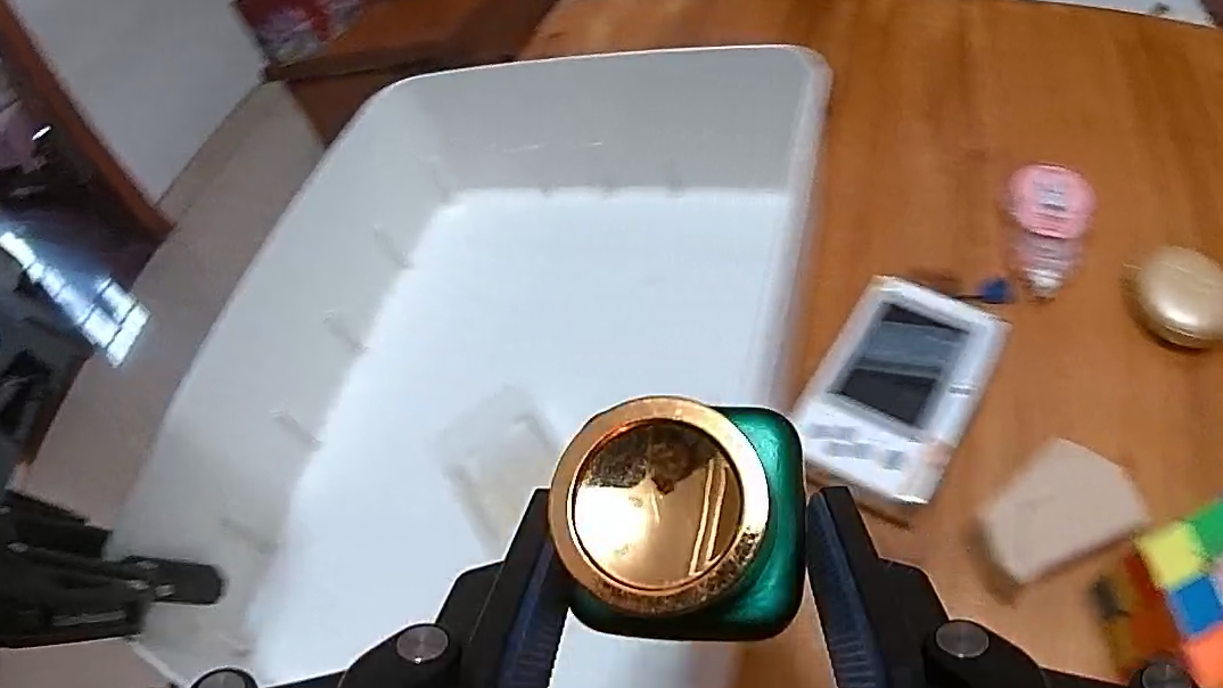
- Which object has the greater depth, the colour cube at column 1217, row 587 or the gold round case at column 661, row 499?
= colour cube
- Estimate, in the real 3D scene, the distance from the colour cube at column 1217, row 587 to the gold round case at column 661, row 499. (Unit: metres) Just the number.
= 0.186
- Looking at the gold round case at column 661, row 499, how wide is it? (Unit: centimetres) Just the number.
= 3.0
